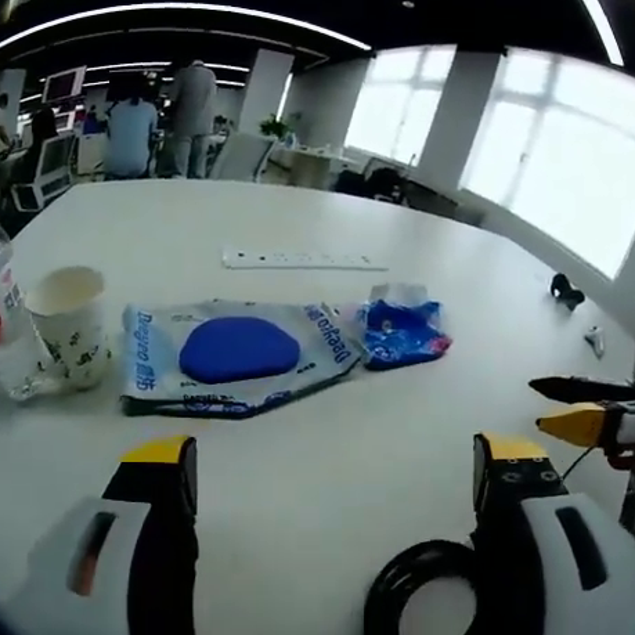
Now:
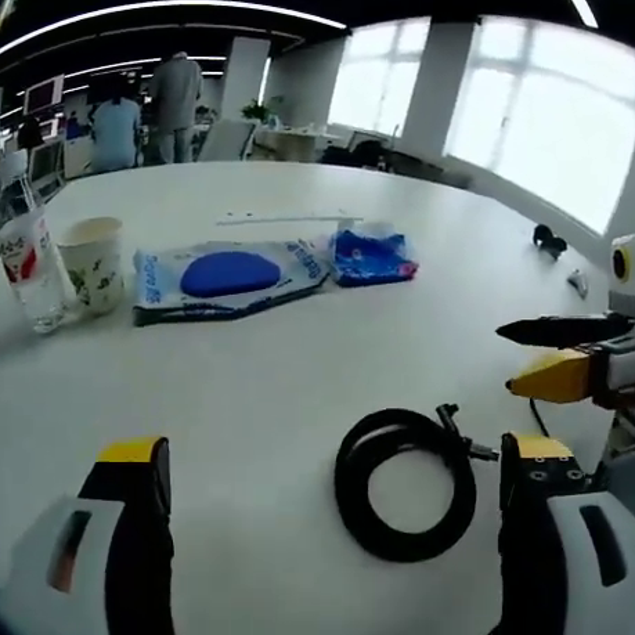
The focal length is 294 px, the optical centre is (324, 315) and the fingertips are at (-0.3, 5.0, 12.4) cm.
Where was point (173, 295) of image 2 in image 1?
[171, 377]
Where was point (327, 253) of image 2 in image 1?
[355, 329]
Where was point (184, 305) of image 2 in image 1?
[185, 397]
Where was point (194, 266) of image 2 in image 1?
[197, 335]
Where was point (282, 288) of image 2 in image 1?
[303, 376]
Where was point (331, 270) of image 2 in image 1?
[361, 353]
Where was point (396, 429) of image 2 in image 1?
[434, 556]
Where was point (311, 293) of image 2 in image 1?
[337, 382]
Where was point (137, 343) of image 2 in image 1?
[128, 434]
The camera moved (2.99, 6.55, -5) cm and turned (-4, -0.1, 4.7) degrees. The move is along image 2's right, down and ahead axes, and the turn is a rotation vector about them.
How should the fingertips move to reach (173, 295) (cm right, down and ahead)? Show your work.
Same point in image 1: (171, 377)
Lens distortion: too large to triangulate
Estimated depth ≈ 26.6 cm
Right of the camera ≈ -15.1 cm
Down from the camera ≈ -2.0 cm
Offset = (right, down, depth) - fingertips = (-15.1, -2.0, 26.6) - (-0.3, 5.0, 12.4) = (-14.8, -7.0, 14.2) cm
Would the fingertips close on that exact spot? no
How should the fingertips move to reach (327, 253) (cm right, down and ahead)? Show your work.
Same point in image 1: (355, 329)
Lens distortion: small
Without the rotation = (355, 329) rotated by (4, 0.1, -4.7) degrees = (356, 306)
Shift in y = 306 - 253 = 53 px
Pixels from centre = 306 - 315 = -9 px
Depth = (focal length * move down - pixels from centre * move ahead) / shift = (294 * 6.55 - (-9) * (-5)) / 53 = (1925.7 - 45) / 53 = 1880.7 / 53 = 35.5 cm
Right of the camera = (x - centre x) * depth / focal length = (327 - 324) * 35.5 / 294 = 0.4 cm
Down from the camera = (y - centre y) * depth / focal length = (253 - 315) * 35.5 / 294 = -7.5 cm
Offset = (right, down, depth) - fingertips = (0.4, -7.5, 35.5) - (-0.3, 5.0, 12.4) = (0.7, -12.5, 23.1) cm
Would the fingertips close on that exact spot? no
